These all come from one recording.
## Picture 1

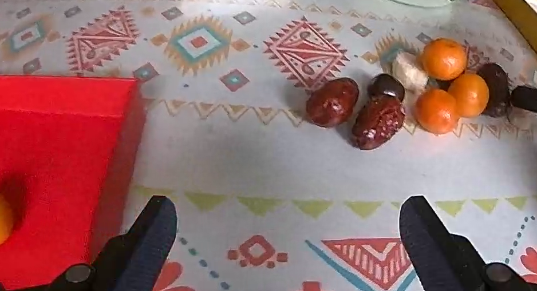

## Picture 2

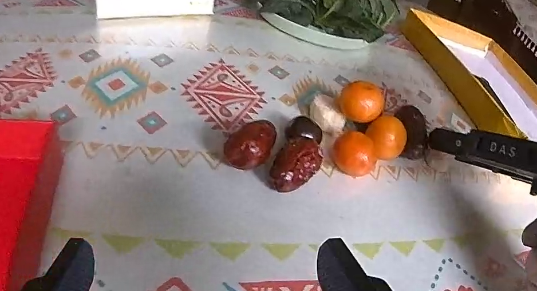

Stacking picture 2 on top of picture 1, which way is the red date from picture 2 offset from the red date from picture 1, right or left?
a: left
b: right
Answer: a
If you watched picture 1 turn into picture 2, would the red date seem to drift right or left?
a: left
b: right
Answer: a
